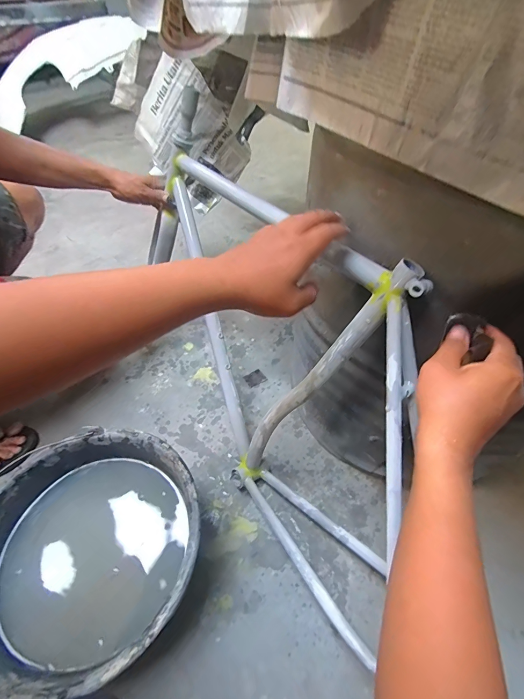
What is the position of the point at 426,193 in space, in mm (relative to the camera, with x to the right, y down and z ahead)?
(167, -158, 349)

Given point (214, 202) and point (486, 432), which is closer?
point (486, 432)

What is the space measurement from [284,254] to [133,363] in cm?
69.2

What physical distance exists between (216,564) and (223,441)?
0.771 feet

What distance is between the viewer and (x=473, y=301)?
358mm

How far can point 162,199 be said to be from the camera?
69.4cm

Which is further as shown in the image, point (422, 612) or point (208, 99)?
point (208, 99)

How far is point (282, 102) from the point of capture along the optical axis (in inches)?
14.79

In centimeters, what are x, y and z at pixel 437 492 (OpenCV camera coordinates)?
(14.0, 11.3, 27.4)

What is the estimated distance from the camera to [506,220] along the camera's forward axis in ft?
1.059

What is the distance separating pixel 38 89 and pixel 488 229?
246.3 centimetres

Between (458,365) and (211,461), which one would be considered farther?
(211,461)

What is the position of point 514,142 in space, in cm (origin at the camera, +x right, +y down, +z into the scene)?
(18.8, -15.5, 25.7)

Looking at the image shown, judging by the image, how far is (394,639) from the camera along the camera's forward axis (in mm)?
263

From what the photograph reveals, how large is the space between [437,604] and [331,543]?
40.5cm

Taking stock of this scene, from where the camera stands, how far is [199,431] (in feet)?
2.564

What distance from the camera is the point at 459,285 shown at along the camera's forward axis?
361 mm

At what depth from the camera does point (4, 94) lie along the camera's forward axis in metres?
1.859

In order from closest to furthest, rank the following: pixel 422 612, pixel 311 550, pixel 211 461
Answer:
pixel 422 612 → pixel 311 550 → pixel 211 461

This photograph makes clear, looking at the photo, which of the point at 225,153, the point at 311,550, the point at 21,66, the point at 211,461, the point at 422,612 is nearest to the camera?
the point at 422,612

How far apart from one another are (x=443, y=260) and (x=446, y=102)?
144 mm

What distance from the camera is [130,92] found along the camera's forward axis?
0.773 metres

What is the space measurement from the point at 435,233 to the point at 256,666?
0.651m
